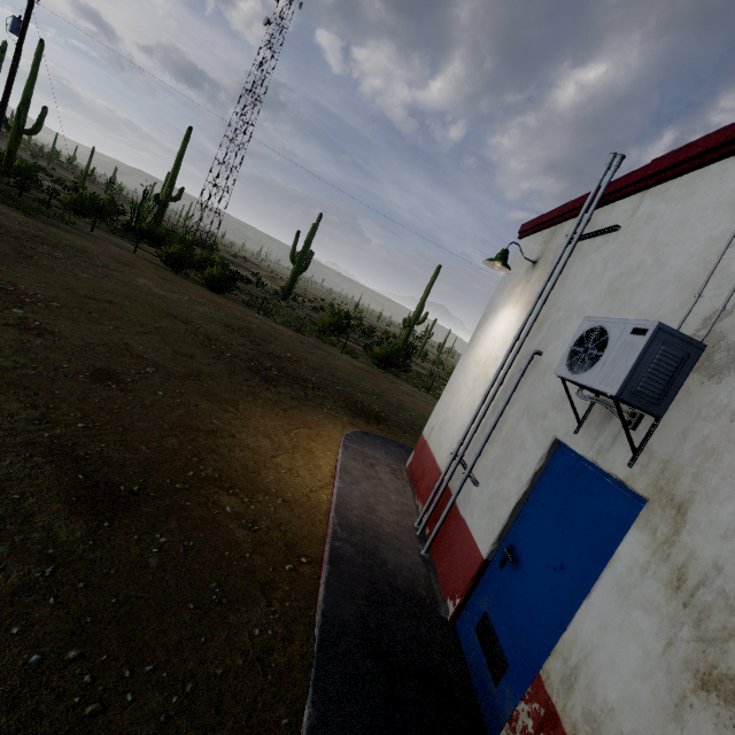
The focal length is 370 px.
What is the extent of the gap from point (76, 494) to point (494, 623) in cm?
385

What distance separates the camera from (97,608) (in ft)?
8.12

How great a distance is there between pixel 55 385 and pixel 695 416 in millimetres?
6451

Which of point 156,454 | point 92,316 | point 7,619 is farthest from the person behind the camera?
point 92,316

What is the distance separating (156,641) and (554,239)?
20.4ft

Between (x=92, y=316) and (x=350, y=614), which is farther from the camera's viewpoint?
(x=92, y=316)

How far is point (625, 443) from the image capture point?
2.67m

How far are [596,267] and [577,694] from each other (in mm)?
3745

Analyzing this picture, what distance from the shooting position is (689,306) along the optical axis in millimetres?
2658

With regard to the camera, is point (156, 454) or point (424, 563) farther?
point (424, 563)

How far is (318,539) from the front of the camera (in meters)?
4.22

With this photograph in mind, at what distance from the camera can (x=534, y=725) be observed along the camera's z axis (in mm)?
2402

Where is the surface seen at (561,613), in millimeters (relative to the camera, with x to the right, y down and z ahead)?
(1399, 1781, 2656)

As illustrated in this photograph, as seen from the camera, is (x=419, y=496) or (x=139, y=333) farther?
(x=139, y=333)

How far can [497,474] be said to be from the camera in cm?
407

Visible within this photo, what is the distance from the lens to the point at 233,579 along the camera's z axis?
10.4ft

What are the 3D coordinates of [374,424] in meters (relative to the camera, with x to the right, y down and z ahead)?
(0.19, 1.43, 9.24)

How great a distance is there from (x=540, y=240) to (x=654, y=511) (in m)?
4.64

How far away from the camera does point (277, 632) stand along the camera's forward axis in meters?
2.83

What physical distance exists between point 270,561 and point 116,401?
10.3 feet

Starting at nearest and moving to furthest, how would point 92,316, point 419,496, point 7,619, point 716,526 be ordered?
point 716,526 < point 7,619 < point 419,496 < point 92,316

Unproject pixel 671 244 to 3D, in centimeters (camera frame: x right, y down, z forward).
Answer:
(256, -104, 309)

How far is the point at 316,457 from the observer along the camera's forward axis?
6.14 meters
